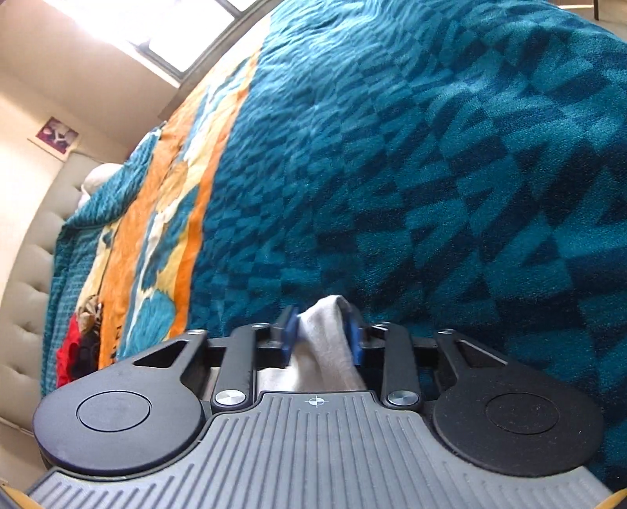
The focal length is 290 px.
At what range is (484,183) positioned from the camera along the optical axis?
10.7 centimetres

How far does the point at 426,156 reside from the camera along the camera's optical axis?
0.139 m

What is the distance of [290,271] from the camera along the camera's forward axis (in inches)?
7.39

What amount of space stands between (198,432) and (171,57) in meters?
2.365

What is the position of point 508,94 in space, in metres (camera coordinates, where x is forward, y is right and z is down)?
(0.103, 0.090, -0.073)

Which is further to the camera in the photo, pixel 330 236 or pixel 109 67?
pixel 109 67

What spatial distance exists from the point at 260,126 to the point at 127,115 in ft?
7.427

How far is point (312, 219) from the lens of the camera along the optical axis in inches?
7.56

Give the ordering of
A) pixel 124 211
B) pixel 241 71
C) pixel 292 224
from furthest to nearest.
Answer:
1. pixel 124 211
2. pixel 241 71
3. pixel 292 224

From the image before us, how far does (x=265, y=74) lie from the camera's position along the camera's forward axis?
0.496 meters

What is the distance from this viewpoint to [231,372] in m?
0.065

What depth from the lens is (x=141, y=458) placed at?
0.113 ft

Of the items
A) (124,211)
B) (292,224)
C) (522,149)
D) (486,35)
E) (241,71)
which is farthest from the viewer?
(124,211)

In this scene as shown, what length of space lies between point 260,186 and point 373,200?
0.480 feet

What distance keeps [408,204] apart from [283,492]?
13.2 centimetres

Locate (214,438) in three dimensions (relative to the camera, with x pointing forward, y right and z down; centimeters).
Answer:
(4.4, -2.0, 3.7)

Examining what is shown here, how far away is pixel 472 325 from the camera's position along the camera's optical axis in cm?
9.9

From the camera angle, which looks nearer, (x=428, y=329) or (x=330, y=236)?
(x=428, y=329)

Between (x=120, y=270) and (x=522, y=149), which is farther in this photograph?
(x=120, y=270)

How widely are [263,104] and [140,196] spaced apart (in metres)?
0.856

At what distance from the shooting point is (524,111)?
0.094 metres

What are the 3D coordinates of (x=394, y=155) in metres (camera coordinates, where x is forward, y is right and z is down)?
(0.159, 0.042, -0.052)
